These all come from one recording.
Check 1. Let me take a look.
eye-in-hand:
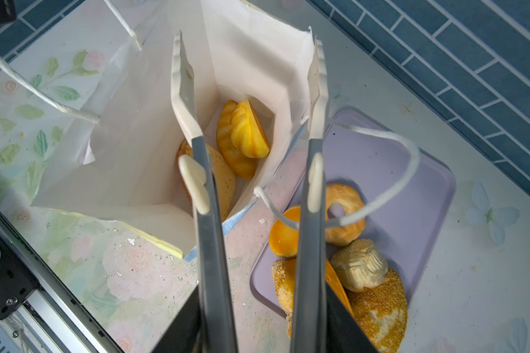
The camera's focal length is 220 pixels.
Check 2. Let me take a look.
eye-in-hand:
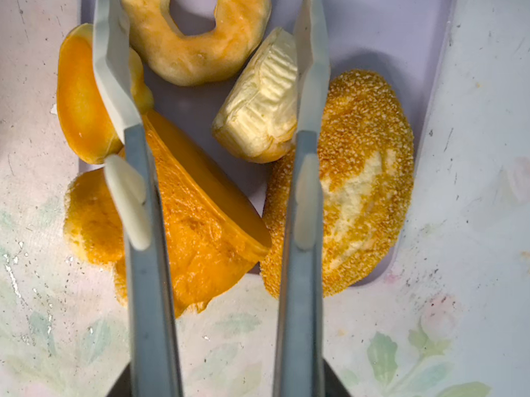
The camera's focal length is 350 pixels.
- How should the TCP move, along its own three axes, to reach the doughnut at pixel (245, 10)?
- To touch the doughnut at pixel (245, 10), the robot must shift its gripper 0.8in right, 2.9in up and 7.9in forward.
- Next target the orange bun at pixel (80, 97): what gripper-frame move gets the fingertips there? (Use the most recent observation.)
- To touch the orange bun at pixel (80, 97), the robot must shift its gripper 3.7in left, 0.9in up and 6.9in forward.
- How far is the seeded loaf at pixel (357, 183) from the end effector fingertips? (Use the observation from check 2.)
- The seeded loaf at pixel (357, 183) lies roughly 6.6in from the fingertips.
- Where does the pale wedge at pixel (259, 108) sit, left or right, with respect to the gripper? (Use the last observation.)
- In the photo, the pale wedge at pixel (259, 108) is found to the right of the gripper.
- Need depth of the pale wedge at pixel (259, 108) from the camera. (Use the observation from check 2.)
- The pale wedge at pixel (259, 108) has a depth from the camera of 8.0in.
